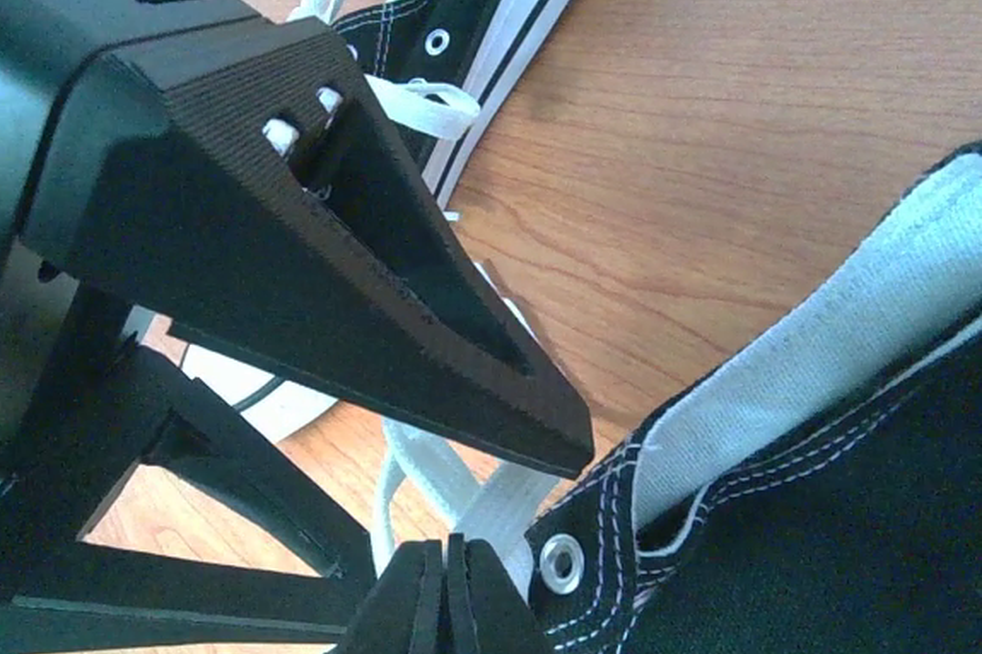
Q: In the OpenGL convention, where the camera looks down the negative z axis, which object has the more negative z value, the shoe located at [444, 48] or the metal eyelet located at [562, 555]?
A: The shoe
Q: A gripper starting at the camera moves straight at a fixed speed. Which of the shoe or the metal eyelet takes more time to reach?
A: The shoe
